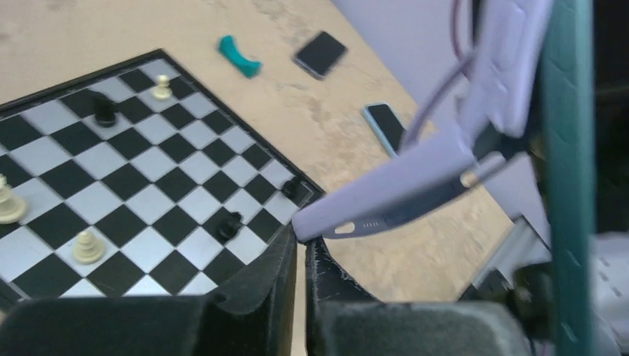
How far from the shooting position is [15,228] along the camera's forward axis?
0.930ft

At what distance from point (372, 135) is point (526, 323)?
37.4 centimetres

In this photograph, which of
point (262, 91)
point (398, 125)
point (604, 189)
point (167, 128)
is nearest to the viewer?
point (604, 189)

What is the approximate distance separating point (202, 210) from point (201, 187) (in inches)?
1.17

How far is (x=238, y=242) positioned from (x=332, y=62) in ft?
1.47

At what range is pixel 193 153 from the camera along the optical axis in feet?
1.31

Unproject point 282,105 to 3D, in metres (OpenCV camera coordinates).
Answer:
(-0.053, -0.121, 0.544)

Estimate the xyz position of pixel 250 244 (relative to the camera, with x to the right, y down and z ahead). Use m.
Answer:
(-0.073, 0.077, 0.371)

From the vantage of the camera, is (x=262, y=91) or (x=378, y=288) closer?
(x=378, y=288)

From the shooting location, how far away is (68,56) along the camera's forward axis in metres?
0.42

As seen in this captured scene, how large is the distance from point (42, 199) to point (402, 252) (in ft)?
1.46

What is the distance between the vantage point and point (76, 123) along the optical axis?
354 mm

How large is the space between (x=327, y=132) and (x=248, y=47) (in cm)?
21.1

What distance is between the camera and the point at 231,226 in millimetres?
354

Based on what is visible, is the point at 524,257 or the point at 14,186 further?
the point at 524,257

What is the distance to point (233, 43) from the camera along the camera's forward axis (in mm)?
541

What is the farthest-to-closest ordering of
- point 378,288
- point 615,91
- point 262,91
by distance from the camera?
1. point 262,91
2. point 378,288
3. point 615,91

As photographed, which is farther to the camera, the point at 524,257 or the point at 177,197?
the point at 524,257

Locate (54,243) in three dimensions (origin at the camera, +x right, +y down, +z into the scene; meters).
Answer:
(-0.234, 0.059, 0.290)

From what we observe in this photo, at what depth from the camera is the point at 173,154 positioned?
1.266ft

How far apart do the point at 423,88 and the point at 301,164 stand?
416 mm

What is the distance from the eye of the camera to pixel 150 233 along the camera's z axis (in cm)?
32.9

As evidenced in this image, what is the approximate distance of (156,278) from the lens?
0.31 metres
